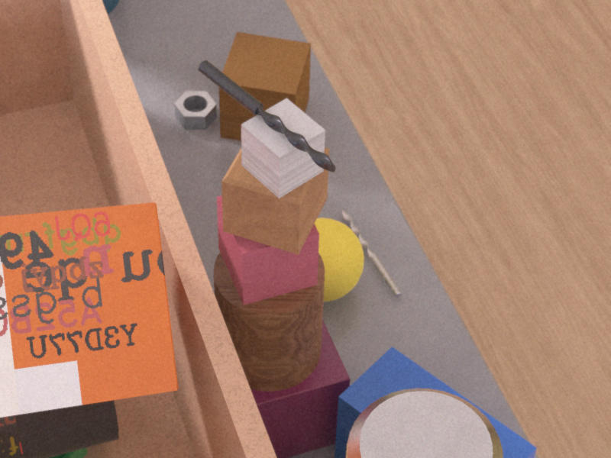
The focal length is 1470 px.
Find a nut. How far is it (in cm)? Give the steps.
Pixel: (195, 103)
Endpoints: (175, 110), (216, 110)
Apparent span = 216 − 175 = 41 px
True span ≈ 2.2 cm
Depth = focal length × true span ÷ apparent span = 1470 × 2.2 ÷ 41 = 78.9 cm
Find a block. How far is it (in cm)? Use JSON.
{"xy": [263, 77], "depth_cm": 75.2}
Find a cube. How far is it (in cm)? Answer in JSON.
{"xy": [278, 152], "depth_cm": 51.8}
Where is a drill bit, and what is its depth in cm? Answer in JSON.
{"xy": [373, 257], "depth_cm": 72.2}
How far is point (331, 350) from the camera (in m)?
0.629
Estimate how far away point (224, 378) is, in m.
0.530
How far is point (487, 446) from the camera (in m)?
0.497
